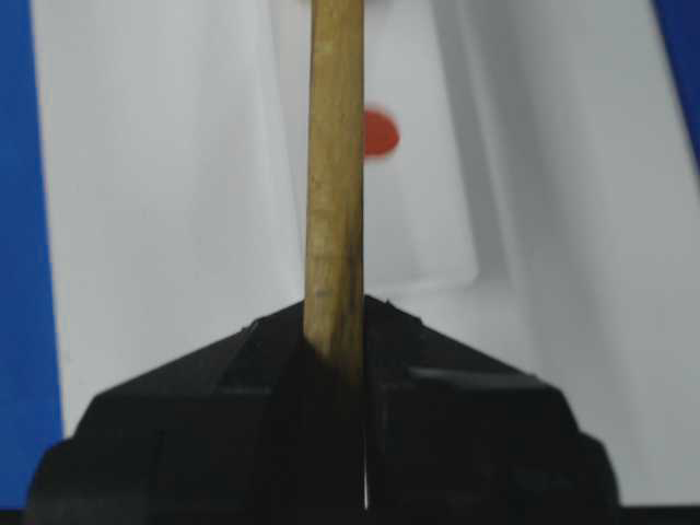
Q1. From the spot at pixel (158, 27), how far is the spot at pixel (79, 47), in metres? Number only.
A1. 0.032

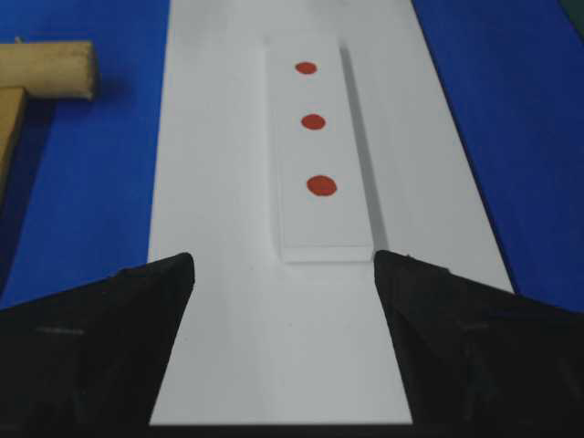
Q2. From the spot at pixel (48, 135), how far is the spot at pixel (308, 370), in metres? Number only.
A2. 0.266

